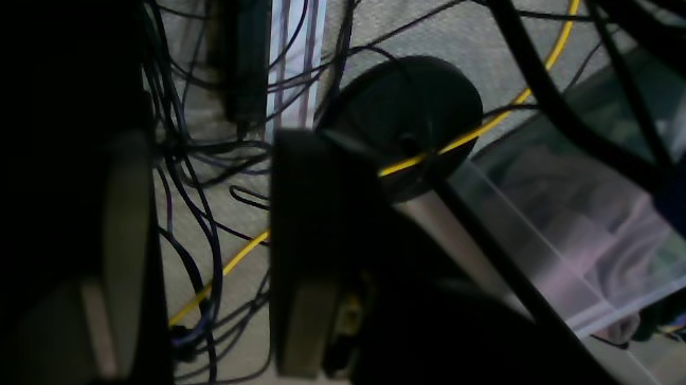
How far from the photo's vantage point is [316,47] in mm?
652

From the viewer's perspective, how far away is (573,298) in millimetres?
751

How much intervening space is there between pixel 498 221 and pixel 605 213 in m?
0.124

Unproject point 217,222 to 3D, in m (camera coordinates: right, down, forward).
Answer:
(-0.169, 0.040, 0.753)

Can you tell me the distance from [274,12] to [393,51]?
173 millimetres

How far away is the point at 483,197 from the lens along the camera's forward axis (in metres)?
0.856

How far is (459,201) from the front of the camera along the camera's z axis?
0.720m

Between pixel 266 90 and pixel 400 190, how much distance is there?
0.255 metres

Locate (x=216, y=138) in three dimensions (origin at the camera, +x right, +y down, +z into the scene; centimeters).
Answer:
(-15.5, -6.7, 68.7)

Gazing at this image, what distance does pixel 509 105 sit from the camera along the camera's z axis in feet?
2.591

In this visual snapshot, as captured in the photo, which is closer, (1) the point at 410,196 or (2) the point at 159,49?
(2) the point at 159,49

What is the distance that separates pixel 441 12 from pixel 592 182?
12.33 inches

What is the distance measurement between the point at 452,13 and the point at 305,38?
18.7cm

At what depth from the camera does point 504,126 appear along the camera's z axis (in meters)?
0.899

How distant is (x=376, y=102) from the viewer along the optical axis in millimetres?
745

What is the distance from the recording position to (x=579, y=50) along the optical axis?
0.838m

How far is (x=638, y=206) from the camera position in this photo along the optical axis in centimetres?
80.3

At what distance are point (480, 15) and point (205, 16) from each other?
12.91 inches

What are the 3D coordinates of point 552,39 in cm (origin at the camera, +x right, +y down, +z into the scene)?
(25.5, -19.3, 80.0)
